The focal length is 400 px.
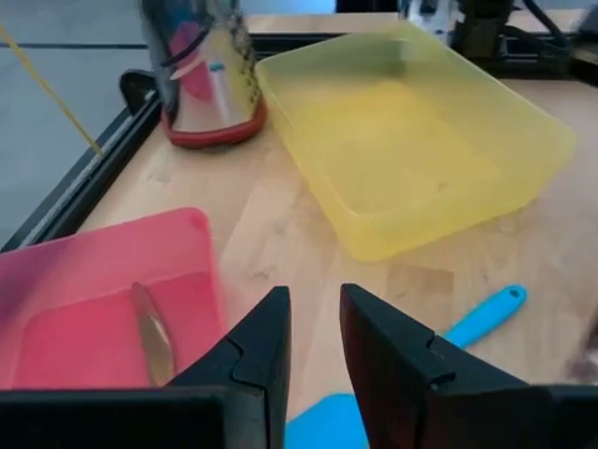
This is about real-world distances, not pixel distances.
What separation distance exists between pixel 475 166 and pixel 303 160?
16.0cm

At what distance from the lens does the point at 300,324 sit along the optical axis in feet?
0.98

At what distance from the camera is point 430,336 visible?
7.5 cm

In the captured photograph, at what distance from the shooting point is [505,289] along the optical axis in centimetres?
29.4

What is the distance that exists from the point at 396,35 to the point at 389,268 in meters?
0.28

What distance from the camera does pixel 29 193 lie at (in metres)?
1.77

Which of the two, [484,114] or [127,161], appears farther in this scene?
[127,161]

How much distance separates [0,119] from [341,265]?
2.69 meters

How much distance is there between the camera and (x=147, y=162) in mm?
443

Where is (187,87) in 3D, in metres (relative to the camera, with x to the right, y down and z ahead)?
(-0.112, -0.136, 0.398)

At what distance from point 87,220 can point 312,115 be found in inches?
10.50

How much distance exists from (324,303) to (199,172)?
205 mm

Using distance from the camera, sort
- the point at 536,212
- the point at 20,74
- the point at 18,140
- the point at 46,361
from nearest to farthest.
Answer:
the point at 46,361 < the point at 536,212 < the point at 18,140 < the point at 20,74

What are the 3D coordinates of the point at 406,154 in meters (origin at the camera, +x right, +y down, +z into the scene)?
(0.105, -0.069, 0.405)

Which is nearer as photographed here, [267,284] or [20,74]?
[267,284]

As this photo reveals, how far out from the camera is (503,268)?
0.31m

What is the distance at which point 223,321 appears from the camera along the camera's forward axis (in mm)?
298

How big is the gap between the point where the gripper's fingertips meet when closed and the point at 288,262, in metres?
0.23

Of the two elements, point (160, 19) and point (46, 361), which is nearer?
point (46, 361)

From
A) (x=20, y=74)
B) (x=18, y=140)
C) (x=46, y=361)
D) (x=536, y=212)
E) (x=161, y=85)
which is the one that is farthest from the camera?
(x=20, y=74)

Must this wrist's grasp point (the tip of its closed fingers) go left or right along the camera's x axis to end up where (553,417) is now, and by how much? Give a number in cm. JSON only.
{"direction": "right", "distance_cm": 1.9}

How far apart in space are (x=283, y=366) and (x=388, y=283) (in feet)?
0.81

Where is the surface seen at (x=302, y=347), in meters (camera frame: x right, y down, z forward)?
(0.002, 0.087, 0.287)

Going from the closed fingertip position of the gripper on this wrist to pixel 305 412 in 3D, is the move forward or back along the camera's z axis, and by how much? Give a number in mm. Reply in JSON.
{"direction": "forward", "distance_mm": 146}

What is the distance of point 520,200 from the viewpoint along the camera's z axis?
0.34 m

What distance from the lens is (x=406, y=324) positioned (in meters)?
0.08

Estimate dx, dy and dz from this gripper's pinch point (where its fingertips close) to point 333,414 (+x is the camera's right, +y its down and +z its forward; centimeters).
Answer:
(1.8, 9.9, 14.3)
